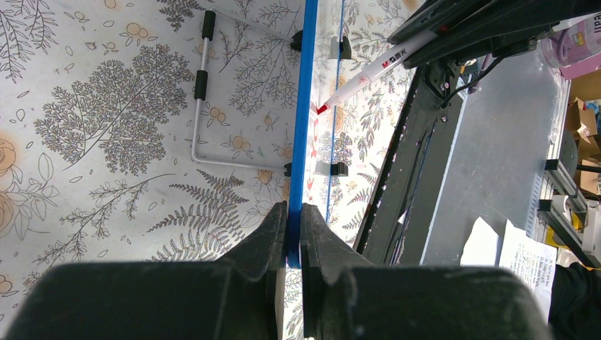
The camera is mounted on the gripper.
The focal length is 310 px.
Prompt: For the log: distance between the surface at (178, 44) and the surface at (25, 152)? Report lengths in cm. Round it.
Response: ~15 centimeters

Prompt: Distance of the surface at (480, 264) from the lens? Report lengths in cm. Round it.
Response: ~55 centimeters

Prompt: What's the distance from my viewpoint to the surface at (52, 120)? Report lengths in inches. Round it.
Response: ~9 inches

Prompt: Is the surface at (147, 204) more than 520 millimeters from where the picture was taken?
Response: no

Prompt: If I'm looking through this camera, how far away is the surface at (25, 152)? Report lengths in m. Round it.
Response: ~0.22 meters

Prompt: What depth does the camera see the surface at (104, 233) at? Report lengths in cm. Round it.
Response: ~24 centimeters

